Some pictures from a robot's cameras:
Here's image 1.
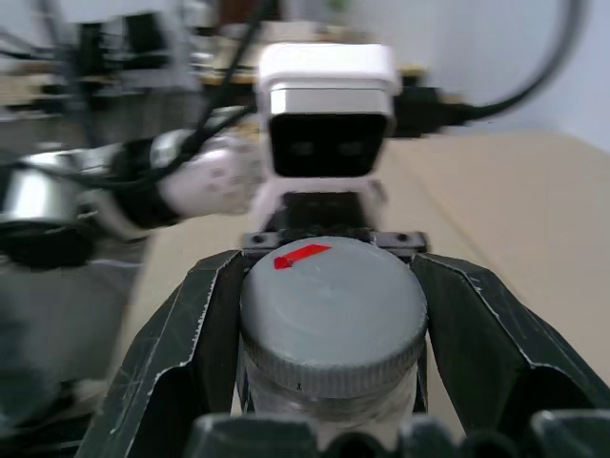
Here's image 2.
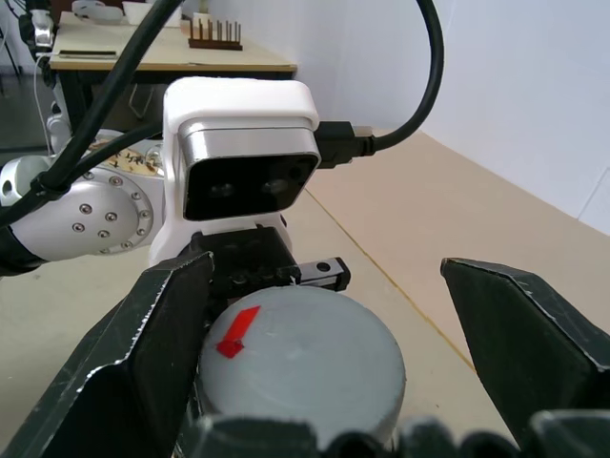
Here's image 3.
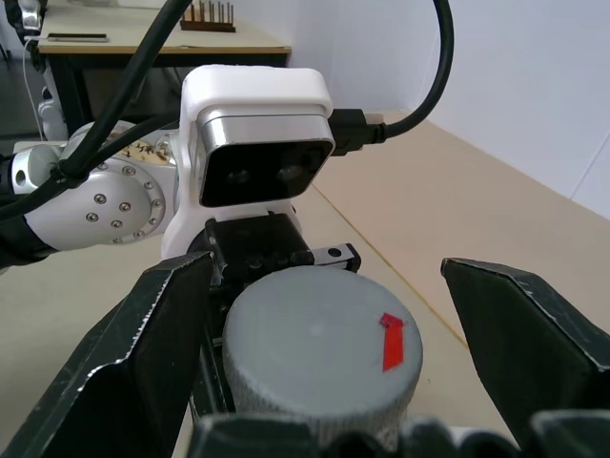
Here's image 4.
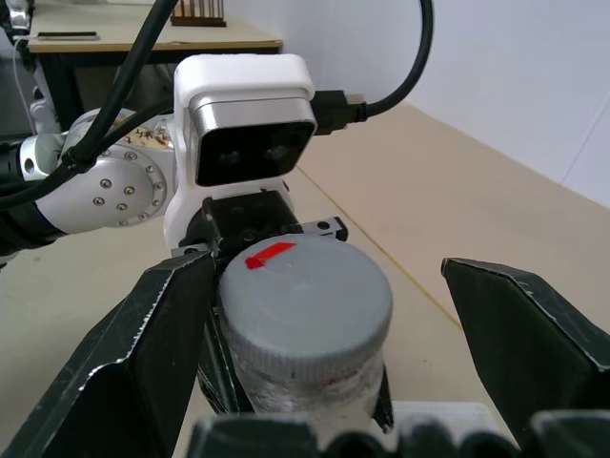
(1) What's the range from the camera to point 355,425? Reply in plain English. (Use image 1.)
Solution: Looking through the camera, point 355,425 is about 0.086 m away.
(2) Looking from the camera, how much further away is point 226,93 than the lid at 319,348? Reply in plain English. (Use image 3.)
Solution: Point 226,93 is farther from the camera than the lid at 319,348 by 0.022 m.
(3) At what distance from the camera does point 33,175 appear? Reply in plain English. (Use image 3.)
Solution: In camera coordinates, point 33,175 has a depth of 0.183 m.
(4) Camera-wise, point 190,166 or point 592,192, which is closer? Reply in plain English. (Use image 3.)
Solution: In the depth comparison of point 190,166 and point 592,192, the closer one is point 190,166.
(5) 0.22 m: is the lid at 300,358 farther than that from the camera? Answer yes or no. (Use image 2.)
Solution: no
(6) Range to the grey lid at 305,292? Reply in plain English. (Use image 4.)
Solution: From where the picture was taken, the grey lid at 305,292 is about 0.099 m away.
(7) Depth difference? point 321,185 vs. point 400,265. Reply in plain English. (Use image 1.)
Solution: The depth of point 321,185 minus the depth of point 400,265 comes out to 0.061 m.
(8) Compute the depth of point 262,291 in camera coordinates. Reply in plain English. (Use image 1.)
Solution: The range from the camera to point 262,291 is 0.091 m.
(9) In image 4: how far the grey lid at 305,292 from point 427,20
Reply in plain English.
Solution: As the crow flies, the grey lid at 305,292 to point 427,20 is 0.119 m.
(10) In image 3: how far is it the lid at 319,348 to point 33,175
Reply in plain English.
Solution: From the lid at 319,348 to point 33,175 it is 0.175 m.
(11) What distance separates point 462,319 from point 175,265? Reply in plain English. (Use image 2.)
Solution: The distance separating point 462,319 and point 175,265 is roughly 0.070 m.
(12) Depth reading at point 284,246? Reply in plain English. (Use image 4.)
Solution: From the lens, point 284,246 is about 0.123 m away.
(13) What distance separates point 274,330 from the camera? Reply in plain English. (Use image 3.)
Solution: The range from the camera to point 274,330 is 0.092 m.
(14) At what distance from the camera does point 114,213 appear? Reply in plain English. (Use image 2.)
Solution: The picture puts point 114,213 at a depth of 0.195 m.
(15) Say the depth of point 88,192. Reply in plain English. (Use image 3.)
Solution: Point 88,192 sits 0.185 m from the camera.
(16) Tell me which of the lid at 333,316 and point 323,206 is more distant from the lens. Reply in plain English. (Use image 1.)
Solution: In terms of distance to the camera, between the lid at 333,316 and point 323,206 the larger belongs to point 323,206.
